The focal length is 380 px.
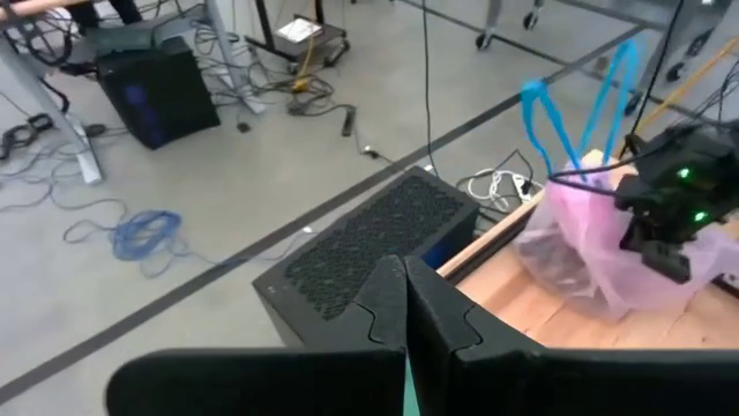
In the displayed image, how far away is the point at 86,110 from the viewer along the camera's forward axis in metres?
2.527

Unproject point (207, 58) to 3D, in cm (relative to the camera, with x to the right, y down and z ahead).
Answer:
(-109.5, -101.5, 246.2)

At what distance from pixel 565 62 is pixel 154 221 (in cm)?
287.8

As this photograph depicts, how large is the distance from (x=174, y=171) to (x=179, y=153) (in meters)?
0.168

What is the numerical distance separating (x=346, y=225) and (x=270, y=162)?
4.078ft

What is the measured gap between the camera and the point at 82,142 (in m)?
2.207

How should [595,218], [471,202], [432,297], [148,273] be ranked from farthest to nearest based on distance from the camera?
[148,273]
[471,202]
[595,218]
[432,297]

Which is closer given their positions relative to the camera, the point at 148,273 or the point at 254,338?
the point at 254,338

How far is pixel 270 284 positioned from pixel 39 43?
193.8 centimetres

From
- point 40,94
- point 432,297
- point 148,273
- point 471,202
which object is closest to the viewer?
point 432,297

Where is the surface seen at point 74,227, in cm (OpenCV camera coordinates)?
(-148.5, 7.7, 184.4)

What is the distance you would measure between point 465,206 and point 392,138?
1.252 metres

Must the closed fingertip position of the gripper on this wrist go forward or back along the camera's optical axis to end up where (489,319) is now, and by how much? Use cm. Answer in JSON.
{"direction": "back", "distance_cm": 4.1}

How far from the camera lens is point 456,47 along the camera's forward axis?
117.14 inches

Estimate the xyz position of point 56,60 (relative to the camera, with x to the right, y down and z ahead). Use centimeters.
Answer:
(-155.6, -74.1, 182.0)

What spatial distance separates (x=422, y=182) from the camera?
1119mm

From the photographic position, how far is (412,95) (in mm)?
2524

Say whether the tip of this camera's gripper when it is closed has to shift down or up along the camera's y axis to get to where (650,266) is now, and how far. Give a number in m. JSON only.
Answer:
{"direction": "down", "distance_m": 0.051}

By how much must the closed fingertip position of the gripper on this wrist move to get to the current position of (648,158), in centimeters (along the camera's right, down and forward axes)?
(32.7, -8.3, 34.3)

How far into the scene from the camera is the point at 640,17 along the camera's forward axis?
2.410 metres

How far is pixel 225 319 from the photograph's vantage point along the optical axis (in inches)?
57.86

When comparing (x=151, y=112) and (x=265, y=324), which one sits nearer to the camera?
(x=265, y=324)

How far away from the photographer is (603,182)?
22.03 inches

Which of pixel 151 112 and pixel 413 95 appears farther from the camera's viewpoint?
pixel 413 95

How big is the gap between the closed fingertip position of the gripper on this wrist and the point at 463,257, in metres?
0.600

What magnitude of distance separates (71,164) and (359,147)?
170.4 centimetres

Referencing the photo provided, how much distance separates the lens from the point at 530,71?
2.699 m
